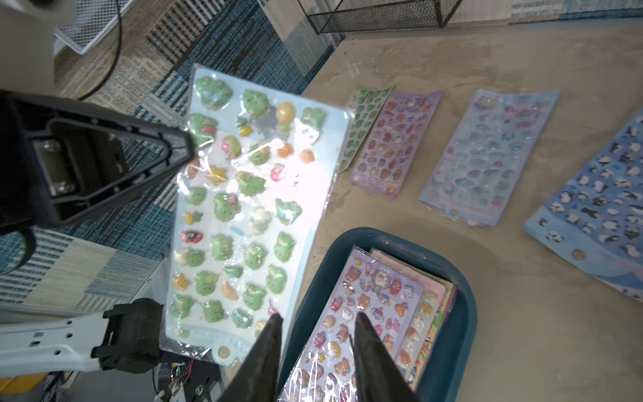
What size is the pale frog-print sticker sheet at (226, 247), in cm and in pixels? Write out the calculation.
True size ≈ 19.0 cm
Edge pixels: (198, 345), (274, 90)
Size in pixels = √((274 - 198)² + (345 - 90)²) = 266 px
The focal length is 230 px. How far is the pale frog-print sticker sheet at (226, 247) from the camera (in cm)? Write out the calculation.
Depth = focal length × true size / size in pixels = 230 × 19.0 / 266 = 16.4 cm
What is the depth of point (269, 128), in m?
0.141
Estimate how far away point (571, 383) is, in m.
0.192
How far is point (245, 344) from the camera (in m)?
0.173
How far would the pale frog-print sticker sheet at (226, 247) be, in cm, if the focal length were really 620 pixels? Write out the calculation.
Depth = focal length × true size / size in pixels = 620 × 19.0 / 266 = 44.3 cm
